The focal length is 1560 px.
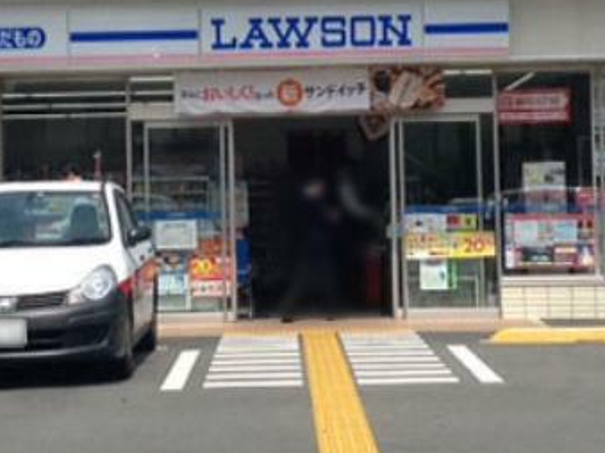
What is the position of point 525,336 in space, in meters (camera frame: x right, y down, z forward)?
(2.18, 1.07, 15.46)

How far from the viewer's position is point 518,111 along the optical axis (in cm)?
1775

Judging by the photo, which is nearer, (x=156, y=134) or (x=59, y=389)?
(x=59, y=389)

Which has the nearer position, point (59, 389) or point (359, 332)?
point (59, 389)

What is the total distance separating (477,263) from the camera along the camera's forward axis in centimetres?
1788

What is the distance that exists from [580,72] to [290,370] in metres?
6.15

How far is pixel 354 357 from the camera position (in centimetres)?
1419

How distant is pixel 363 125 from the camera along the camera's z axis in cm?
1801

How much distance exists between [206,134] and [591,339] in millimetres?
5088

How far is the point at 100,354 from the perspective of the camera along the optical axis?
12164 mm

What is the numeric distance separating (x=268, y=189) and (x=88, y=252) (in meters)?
6.21

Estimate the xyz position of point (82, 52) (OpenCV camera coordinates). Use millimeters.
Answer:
(-2429, -1922, 17147)

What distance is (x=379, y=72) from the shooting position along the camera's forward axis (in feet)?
57.1

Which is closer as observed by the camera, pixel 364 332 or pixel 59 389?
pixel 59 389

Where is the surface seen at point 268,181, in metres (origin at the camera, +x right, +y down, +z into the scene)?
(-0.40, -0.54, 18.66)

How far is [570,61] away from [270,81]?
11.0 ft

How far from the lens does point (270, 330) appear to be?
16.7 m

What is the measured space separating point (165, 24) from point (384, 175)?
306cm

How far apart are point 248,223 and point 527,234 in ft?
10.5

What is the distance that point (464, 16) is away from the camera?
17.1 metres

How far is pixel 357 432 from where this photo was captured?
10004 mm
